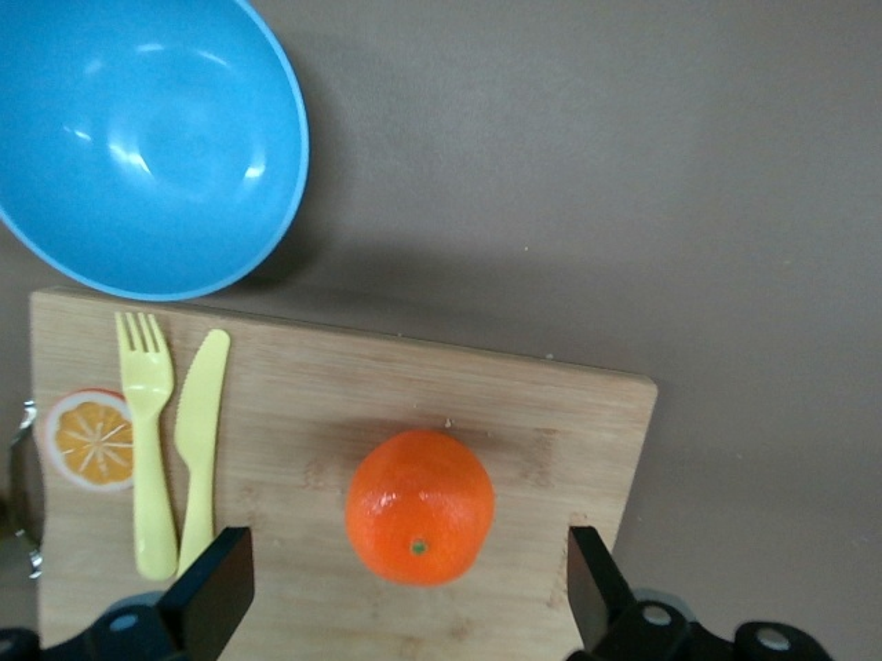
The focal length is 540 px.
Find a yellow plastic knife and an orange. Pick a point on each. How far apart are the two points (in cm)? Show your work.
Yellow plastic knife: at (203, 384), depth ≈ 27.8 cm
Orange: at (421, 492), depth ≈ 24.5 cm
Gap in the image plane ≈ 12.4 cm
Depth gap = 27.8 - 24.5 = 3.3 cm
Total distance = sqrt(gap in the image plane^2 + depth gap^2) = sqrt(12.4^2 + 3.3^2) = 12.8 cm
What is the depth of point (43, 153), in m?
0.229
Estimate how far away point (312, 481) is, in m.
0.298
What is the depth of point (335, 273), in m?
0.283
